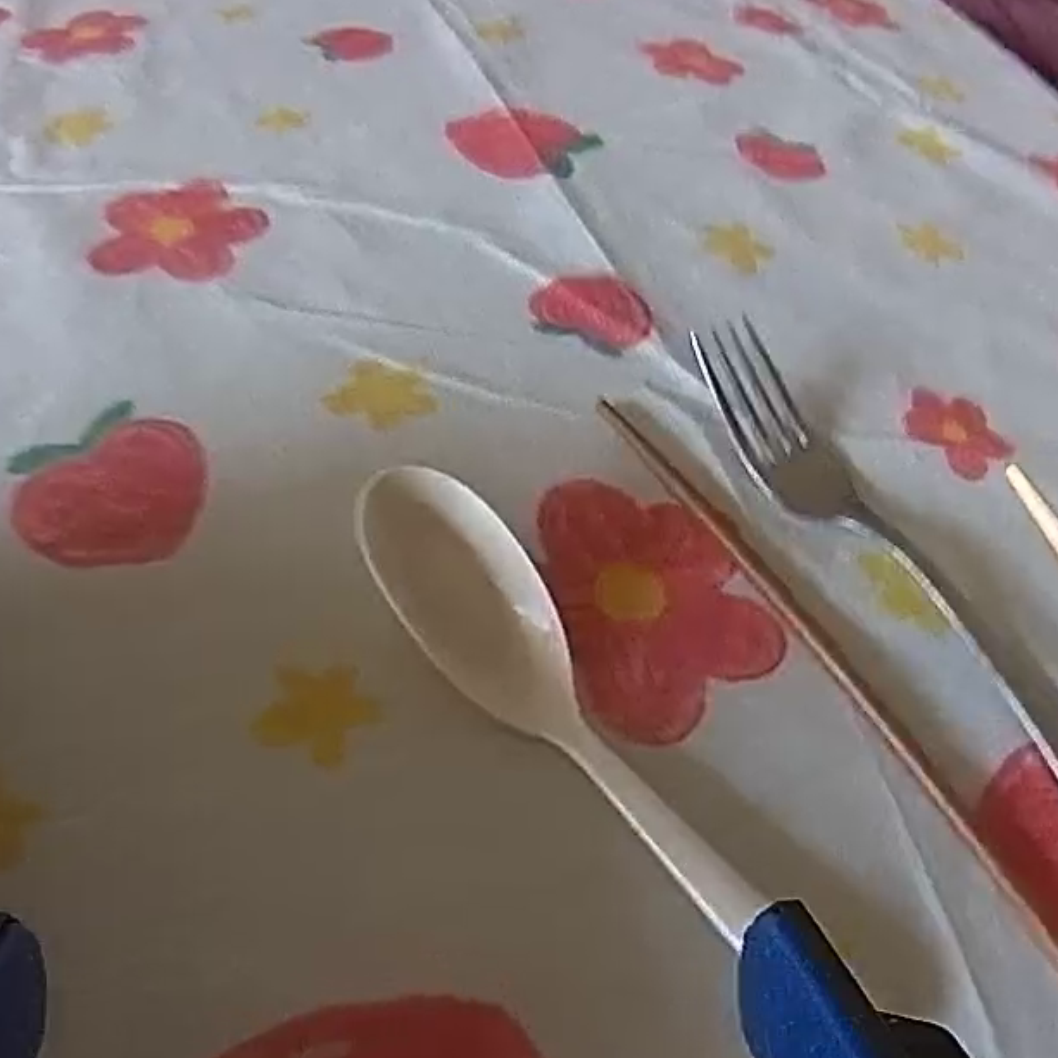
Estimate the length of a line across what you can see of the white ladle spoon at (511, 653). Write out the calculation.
Real span ≈ 10.6 cm
Opposite edges: (381, 471), (668, 873)
Span in the image = √((668 - 381)² + (873 - 471)²) = 494 px
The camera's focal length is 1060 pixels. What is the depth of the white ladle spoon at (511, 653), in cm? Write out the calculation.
Depth = focal length · real span / span in the image = 1060 · 10.6 / 494 = 22.7 cm
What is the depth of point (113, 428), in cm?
26.3
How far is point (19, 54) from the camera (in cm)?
38.8
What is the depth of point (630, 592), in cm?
23.9
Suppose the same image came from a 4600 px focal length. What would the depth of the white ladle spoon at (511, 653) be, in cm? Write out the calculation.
Depth = focal length · real span / span in the image = 4600 · 10.6 / 494 = 98.7 cm
